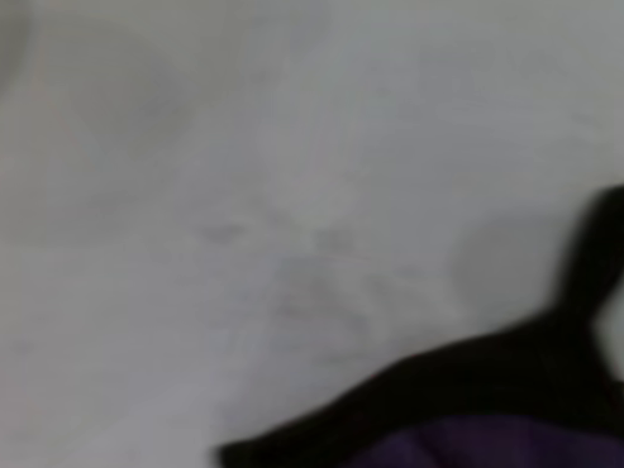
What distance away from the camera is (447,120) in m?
0.227

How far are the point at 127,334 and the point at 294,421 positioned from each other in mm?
51

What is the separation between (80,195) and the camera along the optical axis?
0.208m

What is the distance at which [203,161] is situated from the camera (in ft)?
0.704

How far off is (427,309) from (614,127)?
8.1cm

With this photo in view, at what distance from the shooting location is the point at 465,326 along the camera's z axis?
220 millimetres

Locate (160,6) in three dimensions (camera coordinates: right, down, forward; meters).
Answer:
(-0.043, -0.065, 0.218)

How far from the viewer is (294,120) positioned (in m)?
0.220

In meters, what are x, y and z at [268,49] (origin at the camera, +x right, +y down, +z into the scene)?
(-0.012, -0.053, 0.221)

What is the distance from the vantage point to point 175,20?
21.8 centimetres

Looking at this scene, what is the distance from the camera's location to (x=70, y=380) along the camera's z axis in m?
0.200

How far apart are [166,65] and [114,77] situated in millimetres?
15

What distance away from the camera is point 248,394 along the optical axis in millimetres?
207

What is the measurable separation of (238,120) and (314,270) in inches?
1.88

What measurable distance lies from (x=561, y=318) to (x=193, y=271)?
0.350 feet

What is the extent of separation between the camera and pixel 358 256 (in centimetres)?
21.8

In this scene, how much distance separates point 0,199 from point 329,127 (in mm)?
93

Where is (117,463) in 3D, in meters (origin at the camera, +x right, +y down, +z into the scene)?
(-0.050, 0.059, 0.199)
